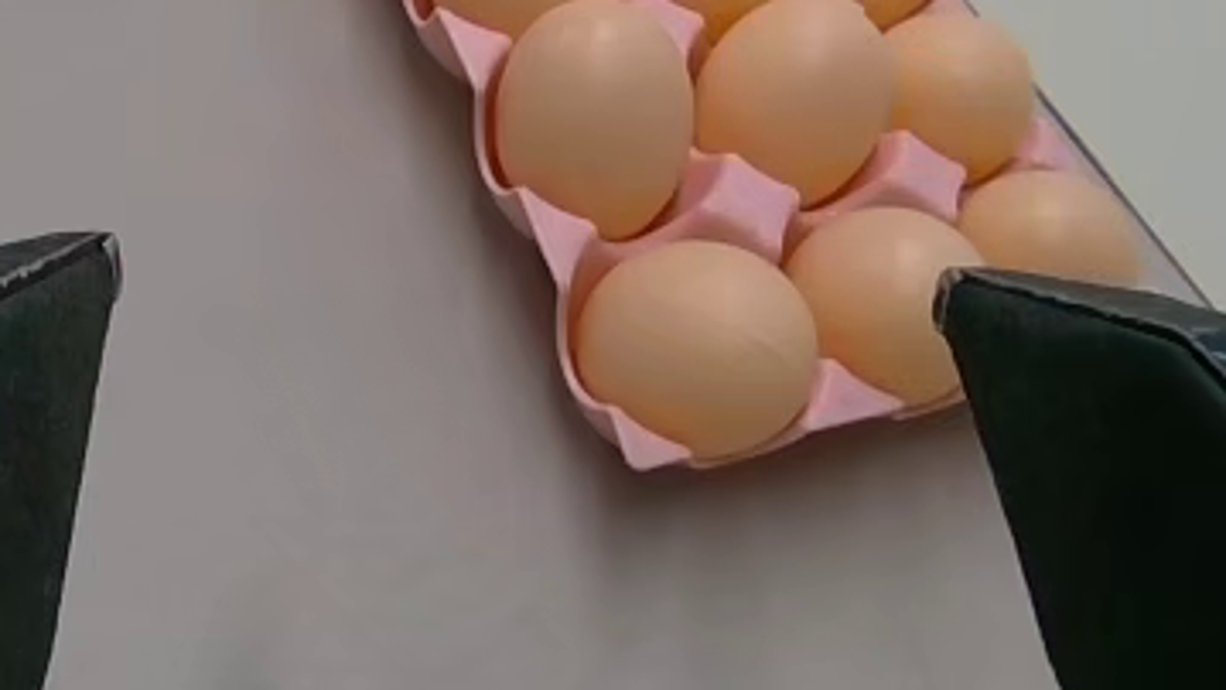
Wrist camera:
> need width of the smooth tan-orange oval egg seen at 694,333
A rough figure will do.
4 centimeters
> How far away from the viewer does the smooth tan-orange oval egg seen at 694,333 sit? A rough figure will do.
23 centimeters
